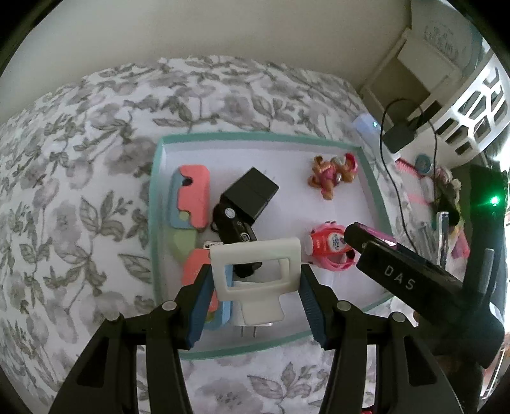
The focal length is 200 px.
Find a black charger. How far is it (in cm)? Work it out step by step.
Pixel: (252, 193)
Opposite edges: (236, 181), (266, 206)
Apparent span = sqrt((266 - 236)^2 + (206 - 181)^2) = 39 px
Actual span: about 4.0 cm
Depth = focal length * actual span / apparent span = 200 * 4.0 / 39 = 20.5 cm
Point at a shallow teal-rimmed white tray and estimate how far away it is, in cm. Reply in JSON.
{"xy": [255, 138], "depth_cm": 22.9}
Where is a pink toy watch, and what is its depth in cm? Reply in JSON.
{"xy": [330, 244], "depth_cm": 18.8}
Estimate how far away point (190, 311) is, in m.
0.074
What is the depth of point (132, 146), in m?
0.212
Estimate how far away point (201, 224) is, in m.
0.183
